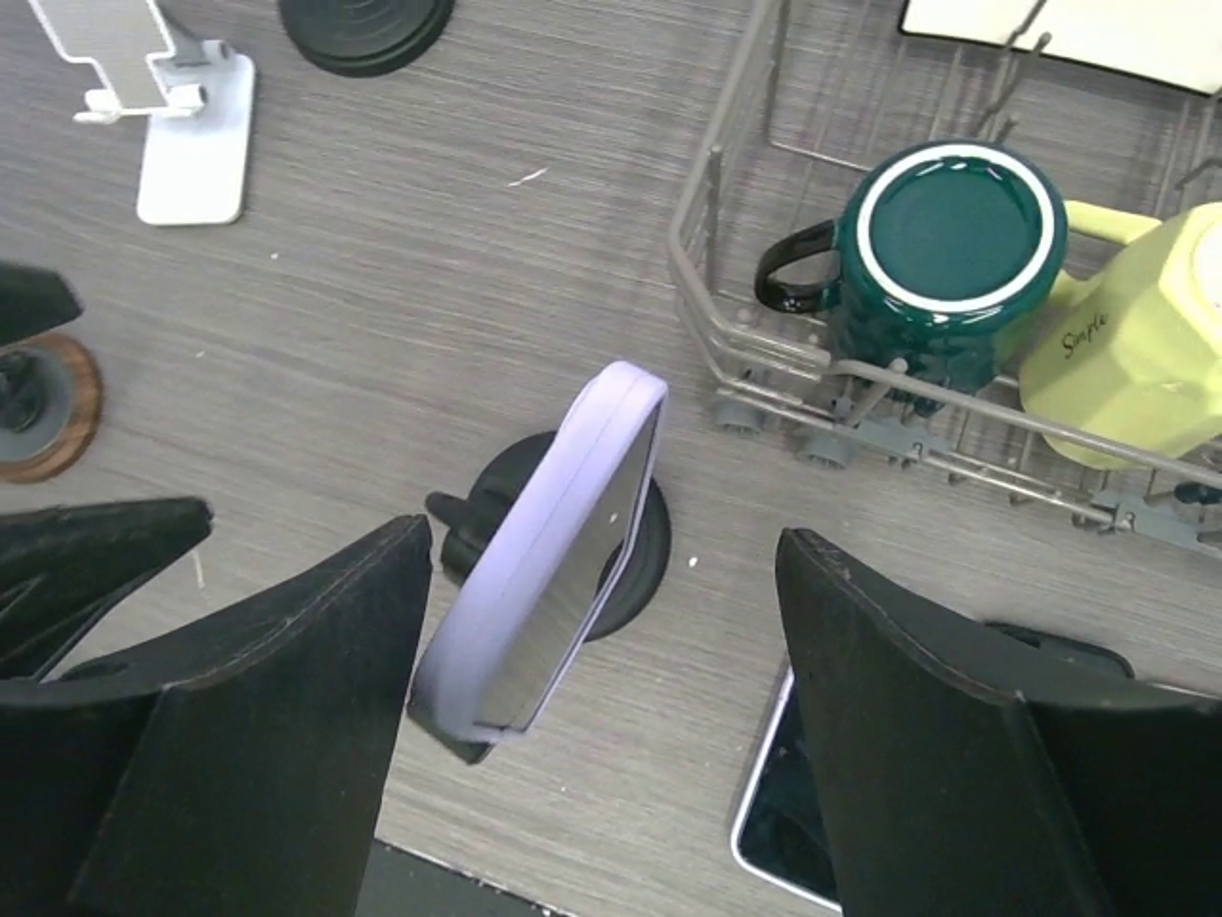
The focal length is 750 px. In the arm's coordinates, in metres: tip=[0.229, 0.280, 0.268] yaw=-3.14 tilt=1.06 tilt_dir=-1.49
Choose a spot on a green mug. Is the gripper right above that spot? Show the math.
Green mug: pixel (948, 239)
Where the gripper would land: (599, 548)
Gap right in the picture ≈ 0.110 m
Gap up in the picture ≈ 0.122 m
Picture right, in the arm's axes = (cos(yaw), sin(yaw)) = (cos(-3.14), sin(-3.14)) = (-1.000, -0.002)
Picture up, in the arm's axes = (-sin(yaw), cos(yaw)) = (0.002, -1.000)
Move = gap right × picture right + gap up × picture up = 0.110 × (-1.000, -0.002) + 0.122 × (0.002, -1.000) = (-0.110, -0.122) m
New position = tip + move = (0.229, 0.280) + (-0.110, -0.122) = (0.119, 0.158) m
Distance to move = √((-0.110)² + (-0.122)²) = 0.164 m
Lined up (within 0.02 m)? 0.164 ≥ 0.02, so no
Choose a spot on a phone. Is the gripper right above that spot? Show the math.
Phone: pixel (778, 839)
Where the gripper would land: (599, 548)
Gap right in the picture ≈ 0.050 m
Gap up in the picture ≈ -0.125 m
Picture right, in the arm's axes = (cos(yaw), sin(yaw)) = (cos(-3.14), sin(-3.14)) = (-1.000, -0.002)
Picture up, in the arm's axes = (-sin(yaw), cos(yaw)) = (0.002, -1.000)
Move = gap right × picture right + gap up × picture up = 0.050 × (-1.000, -0.002) + (-0.125) × (0.002, -1.000) = (-0.050, 0.125) m
New position = tip + move = (0.229, 0.280) + (-0.050, 0.125) = (0.179, 0.405) m
Distance to move = √((-0.050)² + 0.125²) = 0.135 m
Lined up (within 0.02 m)? 0.135 ≥ 0.02, so no
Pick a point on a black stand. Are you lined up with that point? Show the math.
Black stand: pixel (346, 37)
Where the gripper would land: (599, 548)
Gap right in the picture ≈ -0.191 m
Gap up in the picture ≈ 0.315 m
Picture right, in the arm's axes = (cos(yaw), sin(yaw)) = (cos(-3.14), sin(-3.14)) = (-1.000, -0.002)
Picture up, in the arm's axes = (-sin(yaw), cos(yaw)) = (0.002, -1.000)
Move = gap right × picture right + gap up × picture up = -0.191 × (-1.000, -0.002) + 0.315 × (0.002, -1.000) = (0.192, -0.315) m
New position = tip + move = (0.229, 0.280) + (0.192, -0.315) = (0.421, -0.035) m
Distance to move = √(0.192² + (-0.315)²) = 0.369 m
Lined up (within 0.02 m)? 0.369 ≥ 0.02, so no
